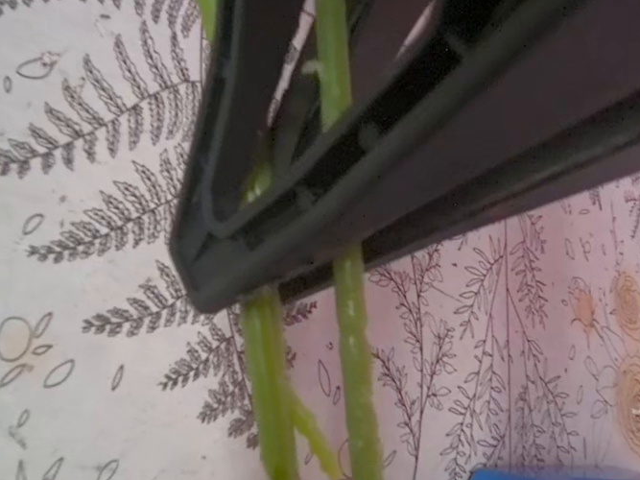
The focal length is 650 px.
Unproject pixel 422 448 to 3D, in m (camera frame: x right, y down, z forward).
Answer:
(0.032, 0.059, 0.192)

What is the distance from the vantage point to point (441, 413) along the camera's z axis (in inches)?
7.88

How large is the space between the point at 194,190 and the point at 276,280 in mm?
20

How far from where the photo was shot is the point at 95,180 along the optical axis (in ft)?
0.479

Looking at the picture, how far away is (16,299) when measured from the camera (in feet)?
0.433

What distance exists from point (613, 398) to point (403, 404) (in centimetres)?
12.4

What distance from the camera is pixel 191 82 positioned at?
0.166 meters

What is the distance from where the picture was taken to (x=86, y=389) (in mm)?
137

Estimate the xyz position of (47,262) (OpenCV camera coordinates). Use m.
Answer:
(-0.057, 0.005, 0.137)

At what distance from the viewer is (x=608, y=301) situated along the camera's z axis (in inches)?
10.86

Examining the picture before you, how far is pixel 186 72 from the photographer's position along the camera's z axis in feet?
0.545

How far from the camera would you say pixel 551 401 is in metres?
0.237

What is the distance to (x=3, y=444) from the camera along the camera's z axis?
0.126m

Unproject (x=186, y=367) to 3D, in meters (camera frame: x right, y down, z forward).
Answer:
(-0.031, 0.028, 0.151)
